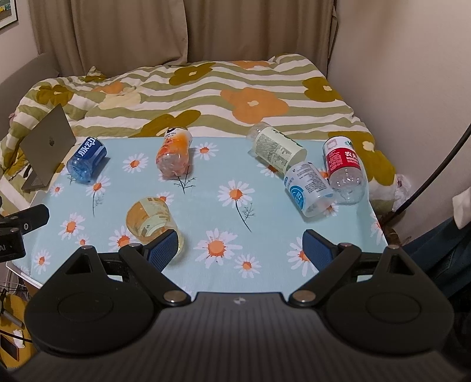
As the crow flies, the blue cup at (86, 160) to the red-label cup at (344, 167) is 0.496 m.
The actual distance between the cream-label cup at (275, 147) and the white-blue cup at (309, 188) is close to 0.102 m.
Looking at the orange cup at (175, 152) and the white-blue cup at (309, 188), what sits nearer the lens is the white-blue cup.
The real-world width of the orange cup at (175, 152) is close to 0.057 m.
